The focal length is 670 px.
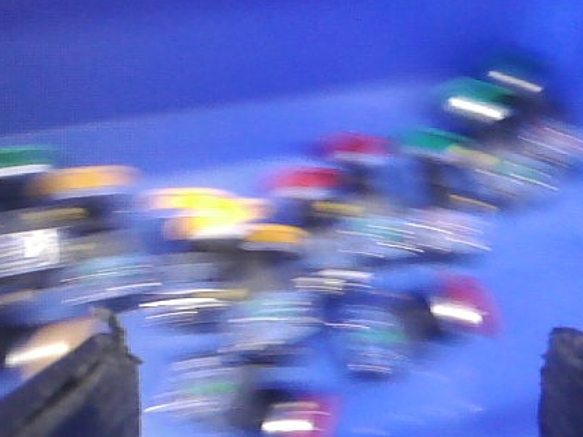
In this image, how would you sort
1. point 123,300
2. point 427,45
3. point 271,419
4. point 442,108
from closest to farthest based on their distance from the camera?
point 271,419
point 123,300
point 427,45
point 442,108

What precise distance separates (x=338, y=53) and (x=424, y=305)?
162mm

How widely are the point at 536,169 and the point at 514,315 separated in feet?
0.291

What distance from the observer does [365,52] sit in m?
0.412

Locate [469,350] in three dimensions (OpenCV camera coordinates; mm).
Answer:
(101, 75, 373)

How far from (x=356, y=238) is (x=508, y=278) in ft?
0.329

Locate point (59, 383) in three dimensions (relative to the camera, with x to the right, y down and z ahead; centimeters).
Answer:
(-3.0, 2.2, 9.0)

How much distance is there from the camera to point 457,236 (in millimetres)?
378

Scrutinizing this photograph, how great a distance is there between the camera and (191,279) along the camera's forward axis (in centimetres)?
35.6

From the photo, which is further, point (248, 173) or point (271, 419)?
point (248, 173)

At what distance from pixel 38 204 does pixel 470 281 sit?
0.796 ft

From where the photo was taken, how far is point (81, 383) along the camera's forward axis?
9.2 centimetres

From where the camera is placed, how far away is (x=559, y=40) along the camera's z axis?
16.43 inches

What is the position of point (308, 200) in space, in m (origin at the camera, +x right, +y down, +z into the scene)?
(0.010, -0.010, 0.380)

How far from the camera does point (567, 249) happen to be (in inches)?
15.84

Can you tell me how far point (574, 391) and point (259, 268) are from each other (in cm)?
26.5

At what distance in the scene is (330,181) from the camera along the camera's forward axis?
384mm

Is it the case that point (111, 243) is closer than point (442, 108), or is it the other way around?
point (111, 243)

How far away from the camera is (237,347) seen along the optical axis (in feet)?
1.153

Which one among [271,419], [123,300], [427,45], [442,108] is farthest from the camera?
[442,108]

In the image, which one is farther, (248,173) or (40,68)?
(248,173)

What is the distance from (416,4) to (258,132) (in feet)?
0.414

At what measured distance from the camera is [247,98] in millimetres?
432
